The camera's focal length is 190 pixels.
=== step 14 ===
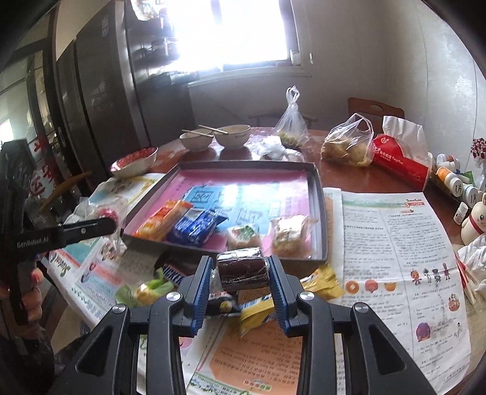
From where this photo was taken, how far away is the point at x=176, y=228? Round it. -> Roughly 25cm.
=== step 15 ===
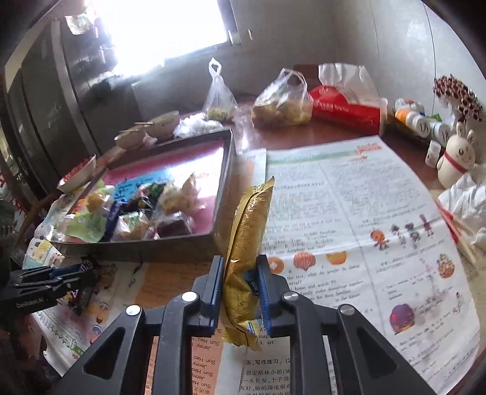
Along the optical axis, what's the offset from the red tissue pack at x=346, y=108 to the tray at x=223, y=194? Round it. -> Depth difference is -12cm.
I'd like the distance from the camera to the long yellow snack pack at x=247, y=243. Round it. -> It's about 10cm away.
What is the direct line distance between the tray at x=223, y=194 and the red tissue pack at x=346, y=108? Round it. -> About 33cm.
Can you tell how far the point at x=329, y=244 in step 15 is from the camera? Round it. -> I'd estimate 16cm.
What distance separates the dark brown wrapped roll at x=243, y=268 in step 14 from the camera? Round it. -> About 11cm from the camera.
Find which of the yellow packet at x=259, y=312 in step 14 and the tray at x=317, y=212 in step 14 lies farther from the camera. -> The tray, by depth.
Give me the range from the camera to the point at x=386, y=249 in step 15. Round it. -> Somewhere near 14cm.
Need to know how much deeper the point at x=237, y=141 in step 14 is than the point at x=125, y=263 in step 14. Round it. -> 27cm behind.
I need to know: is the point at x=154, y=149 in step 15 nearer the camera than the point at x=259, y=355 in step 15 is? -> no
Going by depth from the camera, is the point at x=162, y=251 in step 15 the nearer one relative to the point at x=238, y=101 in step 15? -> yes
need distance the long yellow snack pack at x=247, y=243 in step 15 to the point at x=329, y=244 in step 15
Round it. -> 9cm
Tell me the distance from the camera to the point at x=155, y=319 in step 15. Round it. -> Close to 6cm.
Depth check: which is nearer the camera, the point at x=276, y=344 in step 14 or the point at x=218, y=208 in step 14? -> The point at x=276, y=344 in step 14 is closer.
